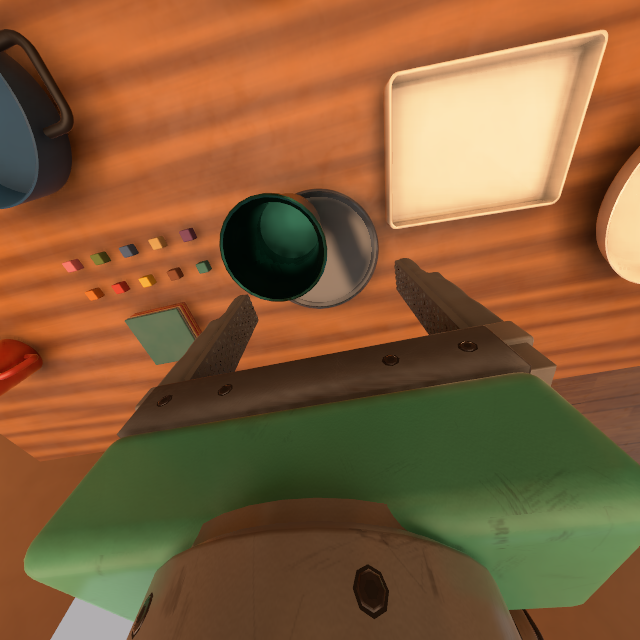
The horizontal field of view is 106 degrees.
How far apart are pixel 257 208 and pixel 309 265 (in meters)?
0.08

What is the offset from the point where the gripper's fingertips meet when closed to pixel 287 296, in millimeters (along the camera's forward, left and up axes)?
(67, 36, 3)

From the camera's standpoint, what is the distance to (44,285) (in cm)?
40.7

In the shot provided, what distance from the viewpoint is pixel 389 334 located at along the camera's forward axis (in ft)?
1.49

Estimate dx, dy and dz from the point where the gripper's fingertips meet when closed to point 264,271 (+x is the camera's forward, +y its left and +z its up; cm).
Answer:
(10.3, 6.8, 3.7)

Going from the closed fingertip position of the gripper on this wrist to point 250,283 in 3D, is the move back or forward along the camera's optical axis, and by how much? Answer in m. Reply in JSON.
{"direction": "forward", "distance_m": 0.068}

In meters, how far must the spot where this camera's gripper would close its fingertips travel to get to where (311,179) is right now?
0.22

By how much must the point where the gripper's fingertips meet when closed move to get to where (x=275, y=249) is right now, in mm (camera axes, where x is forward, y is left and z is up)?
(173, 68, 83)

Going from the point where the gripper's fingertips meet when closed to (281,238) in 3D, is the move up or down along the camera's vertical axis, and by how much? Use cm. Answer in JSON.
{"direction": "up", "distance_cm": 9.7}

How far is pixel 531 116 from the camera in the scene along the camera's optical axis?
0.961ft

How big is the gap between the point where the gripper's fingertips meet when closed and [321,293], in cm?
22.5

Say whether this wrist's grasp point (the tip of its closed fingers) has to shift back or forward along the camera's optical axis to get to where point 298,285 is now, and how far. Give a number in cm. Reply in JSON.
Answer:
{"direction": "forward", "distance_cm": 7.4}

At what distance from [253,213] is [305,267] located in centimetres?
8.3

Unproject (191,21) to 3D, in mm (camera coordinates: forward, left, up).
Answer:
(257, 137, 318)

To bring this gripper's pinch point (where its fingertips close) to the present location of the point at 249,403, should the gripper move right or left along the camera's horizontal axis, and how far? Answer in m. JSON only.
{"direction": "left", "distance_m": 0.021}

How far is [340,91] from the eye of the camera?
0.28 metres

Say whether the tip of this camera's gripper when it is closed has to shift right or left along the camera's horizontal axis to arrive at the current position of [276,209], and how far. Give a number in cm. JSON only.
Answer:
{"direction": "left", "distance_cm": 6.1}

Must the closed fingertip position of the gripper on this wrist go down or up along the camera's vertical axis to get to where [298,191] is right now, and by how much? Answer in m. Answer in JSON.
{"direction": "up", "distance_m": 0.158}

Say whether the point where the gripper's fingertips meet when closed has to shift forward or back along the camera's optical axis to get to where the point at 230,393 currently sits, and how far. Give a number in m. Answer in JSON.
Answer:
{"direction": "back", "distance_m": 0.112}

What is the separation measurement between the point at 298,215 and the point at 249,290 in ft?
0.50
